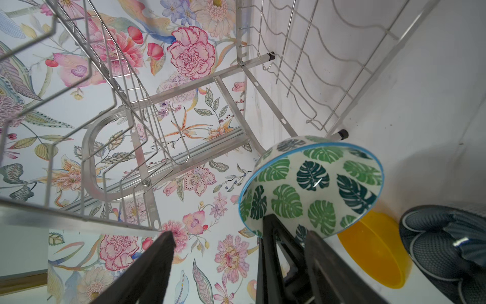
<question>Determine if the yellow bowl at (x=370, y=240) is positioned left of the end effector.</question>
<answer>no</answer>
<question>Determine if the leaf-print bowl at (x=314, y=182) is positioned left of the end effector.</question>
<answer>no</answer>
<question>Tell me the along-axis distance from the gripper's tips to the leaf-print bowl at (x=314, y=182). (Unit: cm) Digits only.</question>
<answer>8.9</answer>
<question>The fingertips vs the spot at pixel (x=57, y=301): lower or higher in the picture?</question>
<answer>higher</answer>
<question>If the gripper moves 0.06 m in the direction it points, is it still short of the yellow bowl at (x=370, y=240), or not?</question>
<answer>yes</answer>
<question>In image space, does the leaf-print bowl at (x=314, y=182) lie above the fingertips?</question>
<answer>yes</answer>
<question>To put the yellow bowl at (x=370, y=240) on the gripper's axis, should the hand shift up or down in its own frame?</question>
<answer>down</answer>
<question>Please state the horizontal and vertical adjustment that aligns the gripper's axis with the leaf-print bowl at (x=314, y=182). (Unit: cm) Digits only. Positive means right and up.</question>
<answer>8.9, -3.3</answer>
